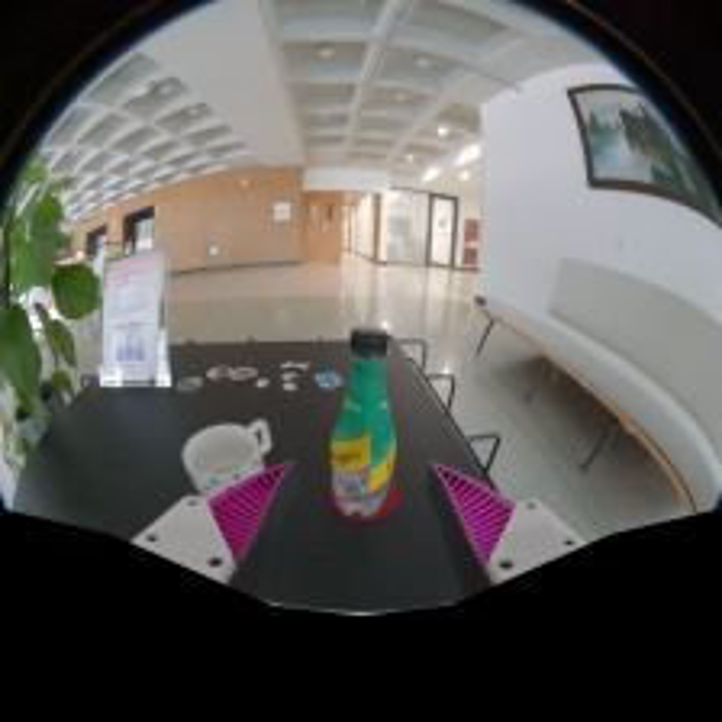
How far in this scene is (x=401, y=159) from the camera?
18.491 ft

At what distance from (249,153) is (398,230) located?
449.4cm

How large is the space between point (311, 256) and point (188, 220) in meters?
3.780

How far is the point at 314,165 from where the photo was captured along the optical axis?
6168mm

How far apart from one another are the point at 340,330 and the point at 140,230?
797.4cm

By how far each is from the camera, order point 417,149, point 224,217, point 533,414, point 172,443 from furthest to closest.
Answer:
point 224,217 → point 417,149 → point 533,414 → point 172,443

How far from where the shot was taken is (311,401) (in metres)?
0.520

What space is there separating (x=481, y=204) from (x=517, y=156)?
101.1cm

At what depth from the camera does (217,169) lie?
17.744ft

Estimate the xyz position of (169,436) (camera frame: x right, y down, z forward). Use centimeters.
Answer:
(-32.2, 12.8, 37.7)

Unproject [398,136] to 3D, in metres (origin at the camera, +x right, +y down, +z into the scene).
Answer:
(0.716, -4.361, 4.165)

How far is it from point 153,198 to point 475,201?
9578 millimetres

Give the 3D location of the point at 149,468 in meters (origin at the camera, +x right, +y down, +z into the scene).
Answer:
(-0.313, 0.161, 0.301)

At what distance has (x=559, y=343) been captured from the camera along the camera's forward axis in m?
1.039

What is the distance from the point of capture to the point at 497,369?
5.371 ft

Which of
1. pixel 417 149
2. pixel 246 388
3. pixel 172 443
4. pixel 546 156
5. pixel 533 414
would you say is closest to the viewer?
pixel 172 443

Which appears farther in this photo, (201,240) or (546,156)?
(201,240)

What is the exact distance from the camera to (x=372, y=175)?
651.2 centimetres

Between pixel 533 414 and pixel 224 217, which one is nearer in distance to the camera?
pixel 533 414

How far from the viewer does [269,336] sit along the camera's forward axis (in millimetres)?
2201

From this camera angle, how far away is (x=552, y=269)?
1920 mm

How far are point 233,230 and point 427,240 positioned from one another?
17.508 feet

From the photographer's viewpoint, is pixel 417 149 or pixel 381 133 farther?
pixel 417 149
